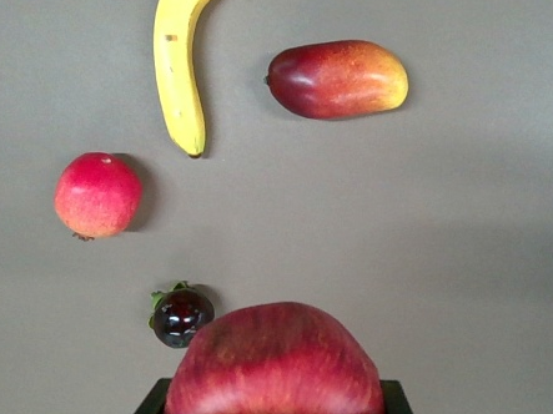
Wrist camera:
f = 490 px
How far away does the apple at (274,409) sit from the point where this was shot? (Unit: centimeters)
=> Its depth is about 11.9 centimeters.
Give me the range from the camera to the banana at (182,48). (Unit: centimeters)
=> About 44.0 centimeters from the camera.
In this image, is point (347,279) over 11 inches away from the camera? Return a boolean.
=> True
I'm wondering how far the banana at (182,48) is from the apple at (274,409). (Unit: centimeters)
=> 38.2 centimeters
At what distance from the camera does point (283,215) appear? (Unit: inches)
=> I'd estimate 19.2 inches.
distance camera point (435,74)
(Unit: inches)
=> The depth is 17.5 inches.
